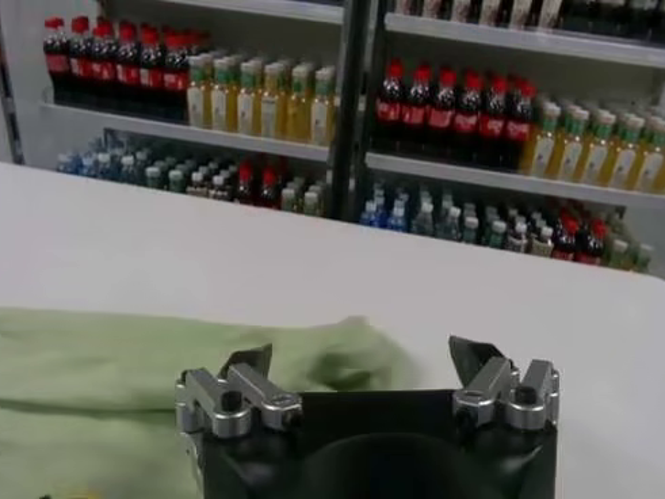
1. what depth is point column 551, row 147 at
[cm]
118.5 centimetres
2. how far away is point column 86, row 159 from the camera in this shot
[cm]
141.0 centimetres
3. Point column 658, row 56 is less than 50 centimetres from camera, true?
No
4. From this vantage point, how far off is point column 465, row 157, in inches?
49.2 inches
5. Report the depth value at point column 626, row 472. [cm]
28.6 centimetres
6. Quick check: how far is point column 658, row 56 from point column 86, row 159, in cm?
162.3 centimetres
